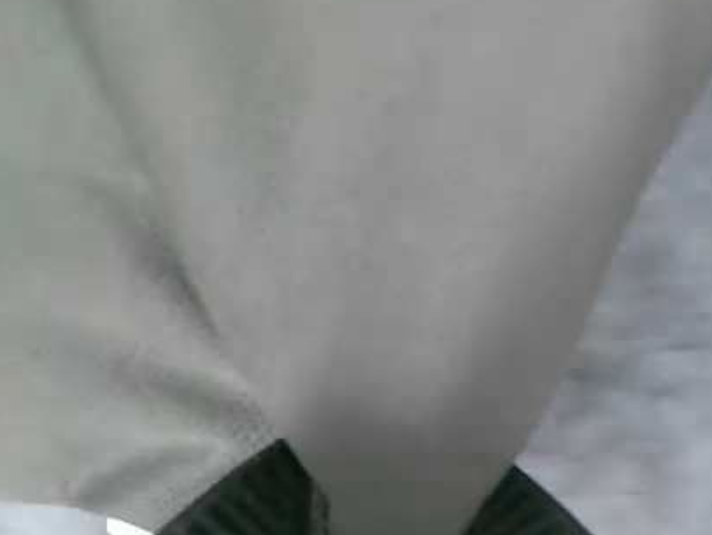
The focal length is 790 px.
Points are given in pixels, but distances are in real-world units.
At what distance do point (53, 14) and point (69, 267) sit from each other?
0.044 meters

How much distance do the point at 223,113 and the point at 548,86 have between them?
2.12 inches

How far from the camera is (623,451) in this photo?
0.164 metres

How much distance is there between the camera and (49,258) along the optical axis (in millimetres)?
153

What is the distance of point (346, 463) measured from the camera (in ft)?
0.402

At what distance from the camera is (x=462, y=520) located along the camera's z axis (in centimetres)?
10.6

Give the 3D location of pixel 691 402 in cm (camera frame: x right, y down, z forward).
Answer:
(7.0, 2.8, 15.8)

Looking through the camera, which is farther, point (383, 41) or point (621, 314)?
point (621, 314)

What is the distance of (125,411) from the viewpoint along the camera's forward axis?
0.158 m

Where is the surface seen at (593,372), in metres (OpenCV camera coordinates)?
(0.049, 0.022, 0.158)

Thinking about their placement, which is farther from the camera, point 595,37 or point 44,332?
point 44,332

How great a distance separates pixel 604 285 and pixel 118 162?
0.305ft

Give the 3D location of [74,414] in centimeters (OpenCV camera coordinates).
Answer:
(-5.5, 2.9, 15.9)

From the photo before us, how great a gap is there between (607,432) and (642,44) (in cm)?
8.0

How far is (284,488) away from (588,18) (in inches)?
3.40

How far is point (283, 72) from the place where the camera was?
0.441 feet

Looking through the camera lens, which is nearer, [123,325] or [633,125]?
[633,125]

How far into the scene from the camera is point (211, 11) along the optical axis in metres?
0.133

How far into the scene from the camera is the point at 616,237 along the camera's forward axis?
0.473 feet

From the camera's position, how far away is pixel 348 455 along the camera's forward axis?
0.406ft

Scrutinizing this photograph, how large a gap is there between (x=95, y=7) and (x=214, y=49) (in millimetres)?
20
